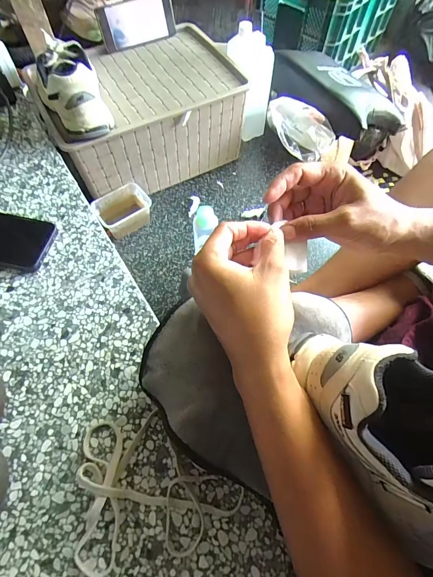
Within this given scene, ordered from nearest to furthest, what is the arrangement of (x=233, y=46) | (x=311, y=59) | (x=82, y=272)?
1. (x=82, y=272)
2. (x=233, y=46)
3. (x=311, y=59)

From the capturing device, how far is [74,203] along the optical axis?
508 millimetres

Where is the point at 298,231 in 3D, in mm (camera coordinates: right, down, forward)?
(77, -53, 312)

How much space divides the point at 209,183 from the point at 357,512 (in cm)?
67.1

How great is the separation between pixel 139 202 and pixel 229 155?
0.243 metres

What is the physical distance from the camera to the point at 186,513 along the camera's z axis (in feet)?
1.055

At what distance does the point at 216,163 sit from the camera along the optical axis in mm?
782

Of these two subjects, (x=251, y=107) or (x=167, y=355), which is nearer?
(x=167, y=355)

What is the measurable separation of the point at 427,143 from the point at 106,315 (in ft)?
4.874

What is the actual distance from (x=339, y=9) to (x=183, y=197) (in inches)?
33.29

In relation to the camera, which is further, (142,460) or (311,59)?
(311,59)

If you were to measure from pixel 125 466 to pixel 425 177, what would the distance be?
23.04 inches

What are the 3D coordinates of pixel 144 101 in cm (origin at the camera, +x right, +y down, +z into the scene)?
(-13.7, -35.7, 63.9)

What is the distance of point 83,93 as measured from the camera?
514mm

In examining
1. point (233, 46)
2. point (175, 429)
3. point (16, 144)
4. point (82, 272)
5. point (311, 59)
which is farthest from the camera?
point (311, 59)

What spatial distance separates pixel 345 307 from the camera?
1.635 feet

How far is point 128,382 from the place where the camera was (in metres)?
0.382

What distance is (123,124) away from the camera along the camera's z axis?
596mm

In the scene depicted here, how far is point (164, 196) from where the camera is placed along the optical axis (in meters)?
0.751

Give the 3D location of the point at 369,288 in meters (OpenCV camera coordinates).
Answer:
(0.254, 0.000, 0.555)

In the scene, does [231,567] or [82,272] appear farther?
[82,272]

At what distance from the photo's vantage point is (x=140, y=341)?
15.98 inches
